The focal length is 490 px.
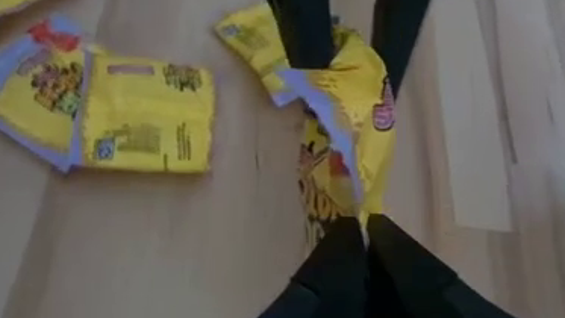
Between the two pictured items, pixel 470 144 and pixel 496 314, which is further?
pixel 470 144

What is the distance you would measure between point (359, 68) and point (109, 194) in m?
0.185

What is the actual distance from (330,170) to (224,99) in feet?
0.665

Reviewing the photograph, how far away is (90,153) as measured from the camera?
0.816 ft

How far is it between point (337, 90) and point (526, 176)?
264 millimetres

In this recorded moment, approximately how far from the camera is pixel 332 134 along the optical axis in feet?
0.351

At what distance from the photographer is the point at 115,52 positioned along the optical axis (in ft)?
0.984

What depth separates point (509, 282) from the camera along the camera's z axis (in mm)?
287

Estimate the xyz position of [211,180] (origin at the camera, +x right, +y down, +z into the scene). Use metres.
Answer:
(-0.039, 0.012, 0.276)

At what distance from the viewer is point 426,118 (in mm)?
330

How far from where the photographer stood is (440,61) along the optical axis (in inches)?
14.09

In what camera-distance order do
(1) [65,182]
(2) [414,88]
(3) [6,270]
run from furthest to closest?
(2) [414,88], (1) [65,182], (3) [6,270]

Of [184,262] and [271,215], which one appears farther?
[271,215]

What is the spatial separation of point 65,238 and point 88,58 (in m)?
0.102

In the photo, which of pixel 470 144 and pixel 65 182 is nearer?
pixel 65 182

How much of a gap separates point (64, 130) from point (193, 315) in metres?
0.115

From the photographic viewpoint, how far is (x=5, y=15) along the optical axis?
0.963 feet

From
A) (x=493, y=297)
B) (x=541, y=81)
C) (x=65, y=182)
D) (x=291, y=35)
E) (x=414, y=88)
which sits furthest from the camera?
(x=541, y=81)

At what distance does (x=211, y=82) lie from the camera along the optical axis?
0.298 metres

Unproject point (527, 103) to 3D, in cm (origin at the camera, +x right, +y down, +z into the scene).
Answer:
(18.3, -4.1, 35.8)

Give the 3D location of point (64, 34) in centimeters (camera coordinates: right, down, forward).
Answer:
(-12.9, -7.4, 29.5)

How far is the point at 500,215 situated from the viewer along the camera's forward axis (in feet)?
1.009

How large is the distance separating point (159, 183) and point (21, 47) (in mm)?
109
